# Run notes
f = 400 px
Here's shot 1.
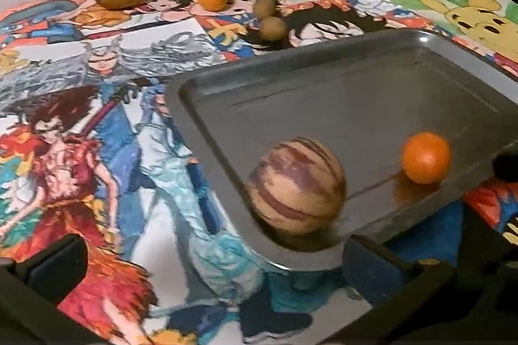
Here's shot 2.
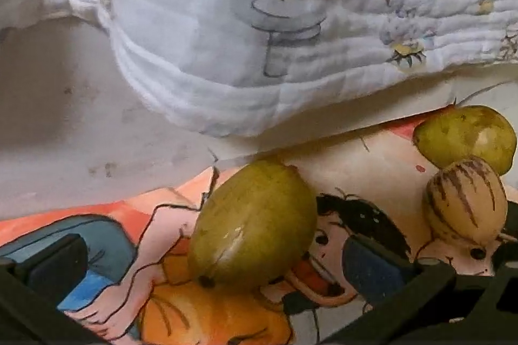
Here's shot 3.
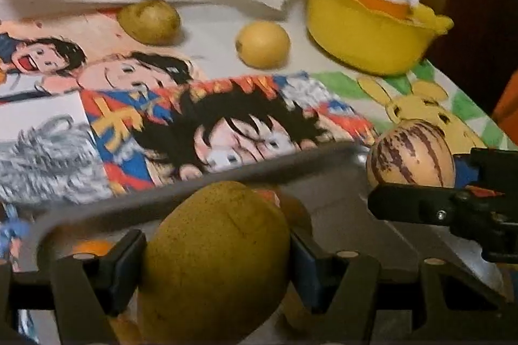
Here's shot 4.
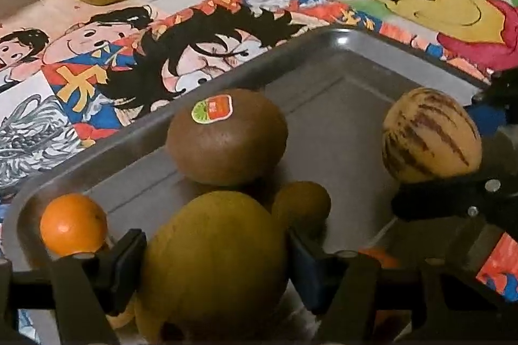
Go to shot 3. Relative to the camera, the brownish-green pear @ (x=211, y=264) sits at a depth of 5 inches.
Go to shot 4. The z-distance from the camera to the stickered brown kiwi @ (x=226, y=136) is 8 inches.
